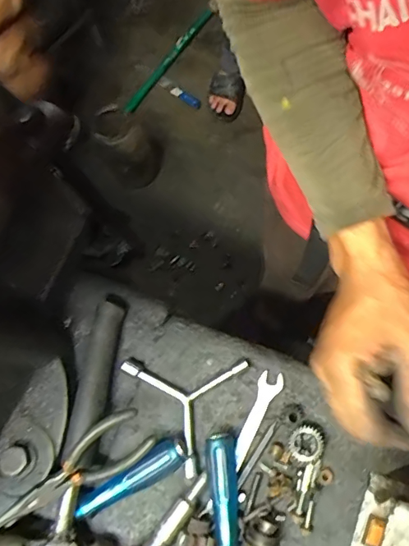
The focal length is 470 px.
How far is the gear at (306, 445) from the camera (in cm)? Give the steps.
Edge pixels: (306, 421), (306, 463)
Physical size across the line of sight ≈ 3.9 cm
Size in pixels = 463 − 421 = 42 px
Depth = focal length × physical size / size in pixels = 470 × 3.9 / 42 = 43.6 cm
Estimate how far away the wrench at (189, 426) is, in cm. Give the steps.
Edge pixels: (119, 367), (249, 367)
Physical size across the line of sight ≈ 12.7 cm
Size in pixels = 249 − 119 = 130 px
Depth = focal length × physical size / size in pixels = 470 × 12.7 / 130 = 45.9 cm
